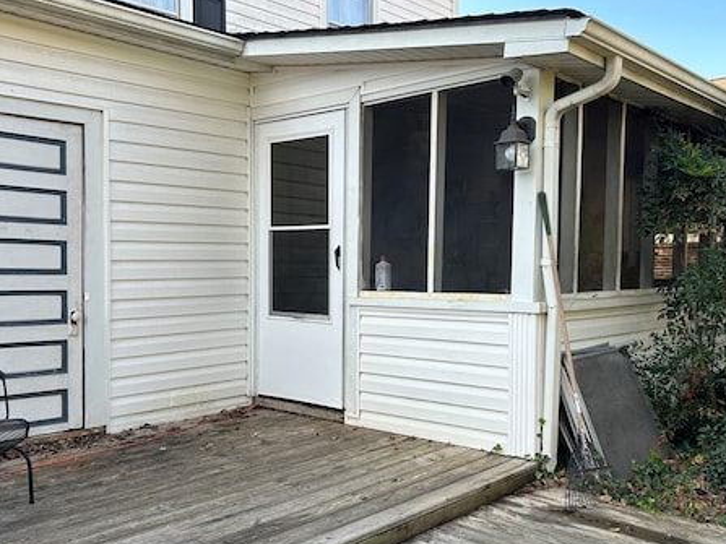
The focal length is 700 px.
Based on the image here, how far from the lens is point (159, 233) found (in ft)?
16.9

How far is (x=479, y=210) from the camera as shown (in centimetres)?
466

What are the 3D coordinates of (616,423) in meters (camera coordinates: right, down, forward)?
(1.66, 0.99, 4.59)

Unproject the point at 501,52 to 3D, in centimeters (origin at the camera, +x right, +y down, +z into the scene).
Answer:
(83, -132, 433)

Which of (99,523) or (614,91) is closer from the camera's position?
(99,523)

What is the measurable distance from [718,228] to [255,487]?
12.6 feet

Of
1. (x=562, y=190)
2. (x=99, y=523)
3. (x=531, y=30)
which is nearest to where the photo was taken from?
(x=99, y=523)

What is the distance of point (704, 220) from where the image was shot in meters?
5.28

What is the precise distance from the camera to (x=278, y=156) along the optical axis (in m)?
5.65

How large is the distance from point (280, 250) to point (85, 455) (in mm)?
2134

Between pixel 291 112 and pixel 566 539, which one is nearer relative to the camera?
pixel 566 539

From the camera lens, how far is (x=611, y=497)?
13.1 feet

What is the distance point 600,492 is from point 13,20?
452 cm

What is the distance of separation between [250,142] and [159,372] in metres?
1.99

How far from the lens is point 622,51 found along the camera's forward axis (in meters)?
4.27

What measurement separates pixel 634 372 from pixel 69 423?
4020mm

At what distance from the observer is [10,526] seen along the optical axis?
315 cm

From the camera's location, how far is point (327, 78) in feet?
17.3

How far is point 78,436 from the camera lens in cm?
469

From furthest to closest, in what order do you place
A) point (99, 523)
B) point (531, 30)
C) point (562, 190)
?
point (562, 190)
point (531, 30)
point (99, 523)

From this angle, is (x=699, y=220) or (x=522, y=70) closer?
(x=522, y=70)

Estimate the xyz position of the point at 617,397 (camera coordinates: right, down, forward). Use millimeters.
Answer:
(1739, 856, 4793)

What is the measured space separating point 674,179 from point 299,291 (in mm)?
2968
